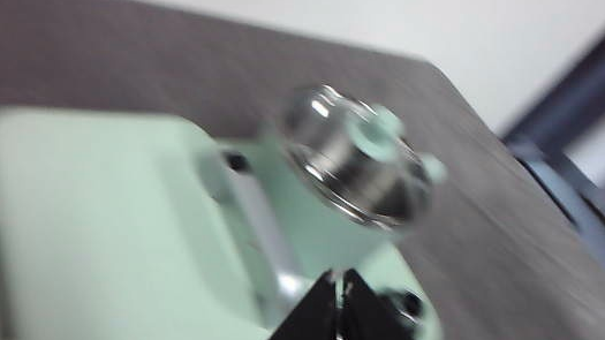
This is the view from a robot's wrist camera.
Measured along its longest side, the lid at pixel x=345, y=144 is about 154 mm.
